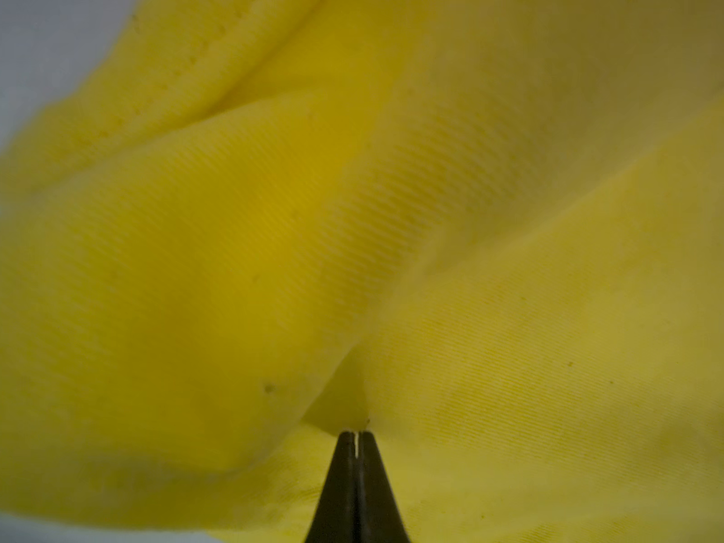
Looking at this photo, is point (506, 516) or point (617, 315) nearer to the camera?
point (617, 315)

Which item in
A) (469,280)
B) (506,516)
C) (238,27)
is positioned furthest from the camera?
(506,516)

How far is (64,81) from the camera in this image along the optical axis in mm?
66

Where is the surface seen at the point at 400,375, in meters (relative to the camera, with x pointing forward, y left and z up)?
(0.101, -0.012, -0.032)

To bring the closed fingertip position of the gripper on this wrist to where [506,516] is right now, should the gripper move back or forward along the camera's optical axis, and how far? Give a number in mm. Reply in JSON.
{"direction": "forward", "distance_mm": 32}

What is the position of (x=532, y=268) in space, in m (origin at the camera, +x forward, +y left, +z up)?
(0.099, -0.053, 0.001)

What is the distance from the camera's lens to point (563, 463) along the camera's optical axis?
0.115 m

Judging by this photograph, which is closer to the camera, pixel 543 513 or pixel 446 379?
pixel 446 379

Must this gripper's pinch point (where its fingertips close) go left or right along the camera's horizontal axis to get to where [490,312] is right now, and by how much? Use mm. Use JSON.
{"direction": "right", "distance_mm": 48}

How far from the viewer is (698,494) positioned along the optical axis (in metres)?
0.129

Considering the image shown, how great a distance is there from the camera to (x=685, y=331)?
10.9 centimetres

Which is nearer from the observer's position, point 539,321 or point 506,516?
point 539,321

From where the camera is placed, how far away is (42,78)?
2.56 inches

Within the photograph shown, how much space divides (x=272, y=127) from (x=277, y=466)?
0.103 metres

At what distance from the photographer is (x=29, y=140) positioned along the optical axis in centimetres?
6.8

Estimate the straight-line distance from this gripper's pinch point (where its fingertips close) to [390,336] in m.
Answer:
0.035

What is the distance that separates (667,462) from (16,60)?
0.228 meters

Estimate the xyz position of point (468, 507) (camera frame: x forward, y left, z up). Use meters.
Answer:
(0.126, -0.043, -0.089)

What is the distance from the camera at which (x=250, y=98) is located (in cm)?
7.4

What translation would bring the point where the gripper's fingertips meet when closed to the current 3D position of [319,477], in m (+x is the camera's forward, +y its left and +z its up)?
(0.013, 0.008, -0.018)

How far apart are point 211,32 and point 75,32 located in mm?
30

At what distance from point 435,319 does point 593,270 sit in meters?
0.051

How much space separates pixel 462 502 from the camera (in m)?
0.126

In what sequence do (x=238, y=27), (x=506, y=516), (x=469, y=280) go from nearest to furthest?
1. (x=238, y=27)
2. (x=469, y=280)
3. (x=506, y=516)

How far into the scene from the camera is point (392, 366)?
0.329 feet

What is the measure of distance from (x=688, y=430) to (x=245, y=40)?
186 mm

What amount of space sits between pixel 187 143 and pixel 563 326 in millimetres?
122
